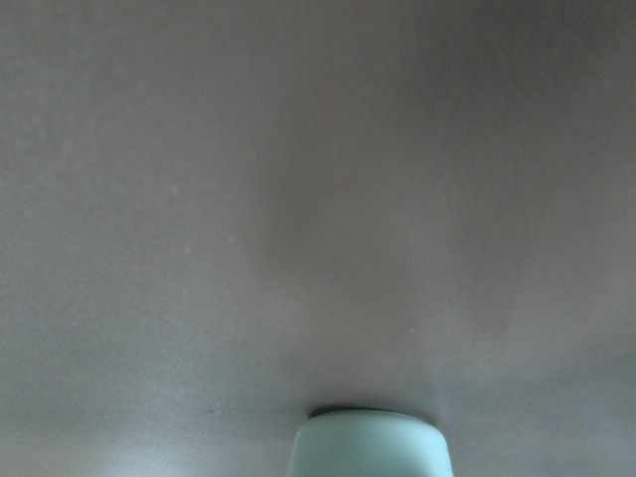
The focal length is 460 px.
Depth to pixel (x=338, y=76), please. Reply in plain English. Answer: The photo places pixel (x=338, y=76) at a depth of 55mm.
Taking depth into account, what's the distance between pixel (x=397, y=39) and pixel (x=338, y=76)? Reply in plain English. Answer: In the real scene, pixel (x=397, y=39) and pixel (x=338, y=76) are separated by 8mm, point to point.
Estimate the distance that separates pixel (x=566, y=106) and pixel (x=351, y=301). Reply in plain English. Answer: In the real scene, pixel (x=566, y=106) and pixel (x=351, y=301) are separated by 58mm, point to point.
Can you tell if pixel (x=351, y=301) is more than 200mm away from the camera? Answer: No.
How much farther off is pixel (x=603, y=380) than pixel (x=397, y=39)? Reply in plain English. Answer: Seen from the camera, pixel (x=603, y=380) lies further off than pixel (x=397, y=39) by about 76mm.
Given pixel (x=566, y=106) and pixel (x=140, y=370), return the one farther from the camera. Reply in plain English. Answer: From the camera's viewpoint, the farther of pixel (x=566, y=106) and pixel (x=140, y=370) is pixel (x=140, y=370).
Along the viewing direction, how far away is pixel (x=371, y=404)? Reply in plain English. Answer: The z-distance from the camera to pixel (x=371, y=404) is 163mm.
